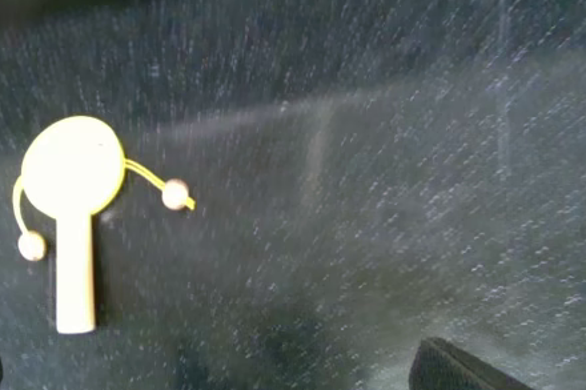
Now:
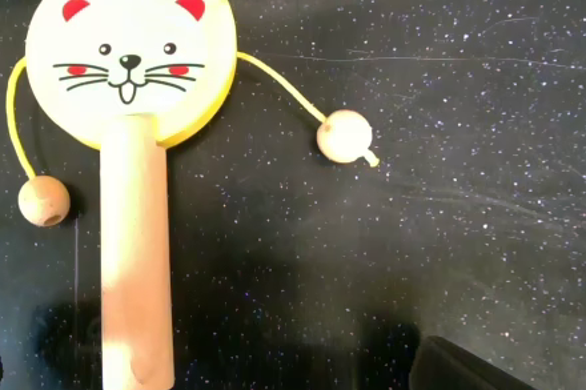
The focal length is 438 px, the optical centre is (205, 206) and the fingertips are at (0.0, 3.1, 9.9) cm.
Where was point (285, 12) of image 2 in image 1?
[149, 142]
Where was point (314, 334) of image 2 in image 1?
[173, 298]
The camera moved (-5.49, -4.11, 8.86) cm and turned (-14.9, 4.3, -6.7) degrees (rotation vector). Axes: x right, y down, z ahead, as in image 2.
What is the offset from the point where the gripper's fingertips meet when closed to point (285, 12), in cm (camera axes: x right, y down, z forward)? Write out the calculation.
In image 1: (149, 142)
Lens distortion: small
With the camera's turn undone = (149, 142) rotated by (14.9, -4.3, 6.7) degrees = (125, 8)
Parallax in x = 125 − 285 = -160 px
Pixels from centre = 125 − 205 = -80 px
Depth = (focal length × move right − pixels from centre × move ahead) ÷ parallax = (438 × (-5.49) − (-80) × 8.86) ÷ (-160) = (-2404.62 − (-708.8)) ÷ (-160) = -1695.82 ÷ (-160) = 10.6 cm
Right of the camera = (x − centre x) × depth ÷ focal length = (285 − 205) × 10.6 ÷ 438 = 1.9 cm
Down from the camera = (y − centre y) × depth ÷ focal length = (12 − 206) × 10.6 ÷ 438 = -4.7 cm
From the fingertips = (right, down, depth) − fingertips = (1.9, -4.7, 10.6) − (0.0, 3.1, 9.9) = (1.9, -7.8, 0.7) cm
Between the fingers? no
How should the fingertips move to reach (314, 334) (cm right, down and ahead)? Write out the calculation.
In image 1: (173, 298)
Lens distortion: small
With the camera's turn undone = (173, 298) rotated by (14.9, -4.3, 6.7) degrees = (137, 177)
Parallax in x = 137 − 314 = -177 px
Pixels from centre = 137 − 205 = -68 px
Depth = (focal length × move right − pixels from centre × move ahead) ÷ parallax = (438 × (-5.49) − (-68) × 8.86) ÷ (-177) = (-2404.62 − (-602.48)) ÷ (-177) = -1802.14 ÷ (-177) = 10.2 cm
Right of the camera = (x − centre x) × depth ÷ focal length = (314 − 205) × 10.2 ÷ 438 = 2.5 cm
Down from the camera = (y − centre y) × depth ÷ focal length = (334 − 206) × 10.2 ÷ 438 = 3.0 cm
From the fingertips = (right, down, depth) − fingertips = (2.5, 3.0, 10.2) − (0.0, 3.1, 9.9) = (2.5, -0.1, 0.3) cm
Between the fingers? maybe
